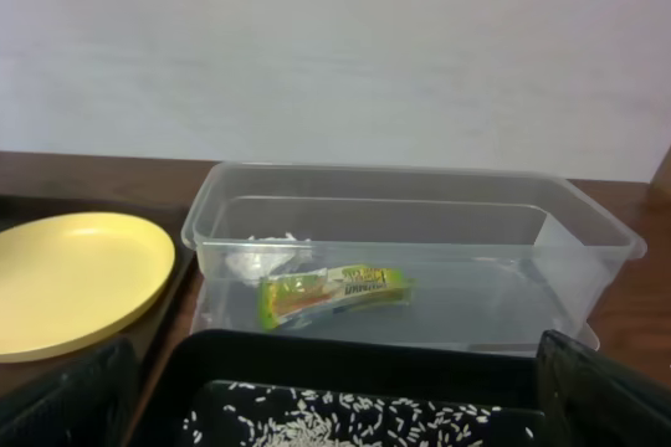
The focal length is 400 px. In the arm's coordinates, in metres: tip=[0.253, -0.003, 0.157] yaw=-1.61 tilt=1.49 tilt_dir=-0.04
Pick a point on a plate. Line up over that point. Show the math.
Plate: pixel (51, 284)
Spot straight below the gripper: below the picture
Offset right in the picture ≈ -0.237 m
Offset up in the picture ≈ 0.209 m
Picture right, in the arm's axes = (cos(yaw), sin(yaw)) = (cos(-1.61), sin(-1.61)) = (-0.039, -0.999)
Picture up, in the arm's axes = (-sin(yaw), cos(yaw)) = (0.999, -0.039)
Move = offset right · picture right + offset up · picture up = -0.237 · (-0.039, -0.999) + 0.209 · (0.999, -0.039) = (0.218, 0.229) m
New position = tip + move = (0.253, -0.003) + (0.218, 0.229) = (0.471, 0.226) m
Length of the move = √(0.218² + 0.229²) = 0.316 m
Lined up before moving (within 0.02 m)? 0.316 ≥ 0.02, so no
